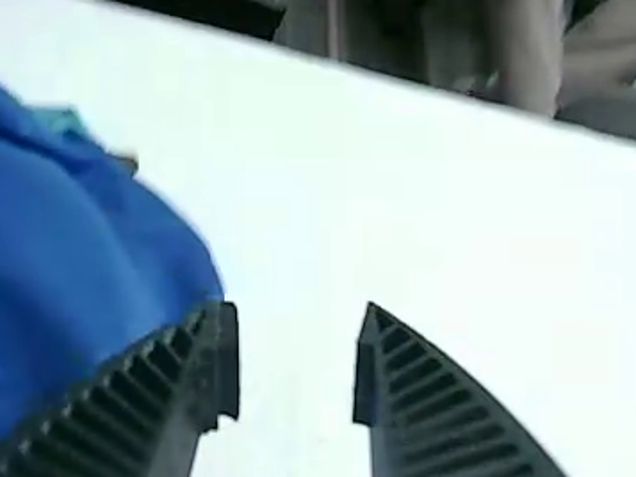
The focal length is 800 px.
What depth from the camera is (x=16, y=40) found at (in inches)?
19.22

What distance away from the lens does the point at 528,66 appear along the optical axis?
4.637ft

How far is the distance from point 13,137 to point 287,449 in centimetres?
19.7

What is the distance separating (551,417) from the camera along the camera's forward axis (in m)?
0.46

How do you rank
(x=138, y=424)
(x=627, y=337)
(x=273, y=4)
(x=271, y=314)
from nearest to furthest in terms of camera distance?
(x=138, y=424) < (x=271, y=314) < (x=627, y=337) < (x=273, y=4)

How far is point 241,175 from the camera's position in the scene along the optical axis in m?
0.49

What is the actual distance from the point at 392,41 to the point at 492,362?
4.749 ft

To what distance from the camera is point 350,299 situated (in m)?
0.46

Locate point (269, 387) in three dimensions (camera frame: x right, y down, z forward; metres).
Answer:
(-0.025, 0.076, 0.415)

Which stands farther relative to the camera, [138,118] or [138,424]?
[138,118]

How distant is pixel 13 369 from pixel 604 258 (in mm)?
393

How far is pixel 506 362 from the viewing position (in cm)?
47.2

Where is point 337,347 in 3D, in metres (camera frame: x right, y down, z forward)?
(0.011, 0.060, 0.440)

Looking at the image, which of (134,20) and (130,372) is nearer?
(130,372)

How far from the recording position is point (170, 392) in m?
0.11

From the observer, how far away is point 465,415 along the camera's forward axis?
10.7cm

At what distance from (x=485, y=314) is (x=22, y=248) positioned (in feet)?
0.93

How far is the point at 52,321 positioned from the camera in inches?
11.72

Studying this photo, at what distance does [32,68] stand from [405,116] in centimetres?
24.9

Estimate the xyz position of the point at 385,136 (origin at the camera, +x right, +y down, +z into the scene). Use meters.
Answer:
(0.046, -0.070, 0.544)

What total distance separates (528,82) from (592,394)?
1.04 m

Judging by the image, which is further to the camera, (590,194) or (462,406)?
(590,194)

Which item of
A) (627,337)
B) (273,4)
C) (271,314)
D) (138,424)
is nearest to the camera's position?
(138,424)
